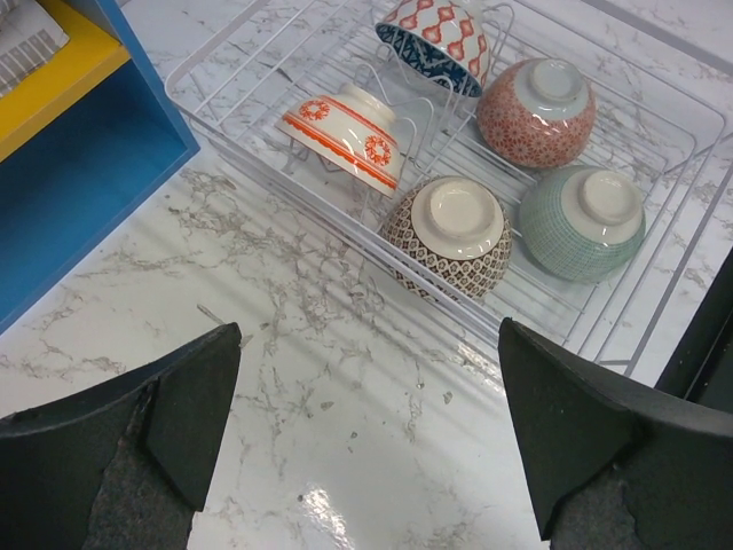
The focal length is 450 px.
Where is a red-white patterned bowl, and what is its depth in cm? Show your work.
Location: (535, 115)
Edge pixels: (477, 113), (594, 113)
Apparent span = 594 - 477 = 117 px
Physical span ~ 10.8 cm
Depth = focal length * physical span / apparent span = 450 * 10.8 / 117 = 41.5 cm
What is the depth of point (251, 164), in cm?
45.9
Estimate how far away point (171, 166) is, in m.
0.444
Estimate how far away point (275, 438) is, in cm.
37.4
